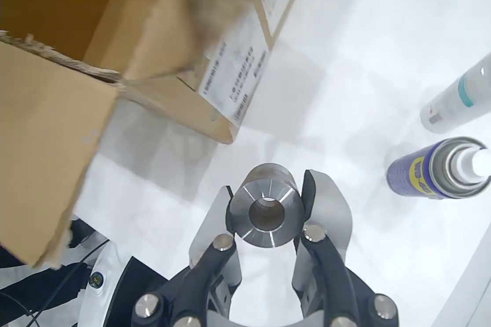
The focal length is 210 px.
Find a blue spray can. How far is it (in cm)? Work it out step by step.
Position in the image: (435, 170)
Edges: (437, 142), (445, 198)
Size in the image = sqrt((445 - 437)**2 + (198 - 142)**2) = 57 px
Real size ~ 4.0 cm
Depth = focal length * real size / size in the image = 210 * 4.0 / 57 = 14.7 cm
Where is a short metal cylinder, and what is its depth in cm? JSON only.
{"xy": [266, 190], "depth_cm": 10.5}
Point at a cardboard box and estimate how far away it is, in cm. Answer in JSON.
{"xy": [53, 122], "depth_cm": 12.1}
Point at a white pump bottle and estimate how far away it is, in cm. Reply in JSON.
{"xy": [479, 87], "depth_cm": 13.9}
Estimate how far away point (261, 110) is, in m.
0.27
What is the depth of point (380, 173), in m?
0.23
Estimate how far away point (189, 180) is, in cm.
28.8
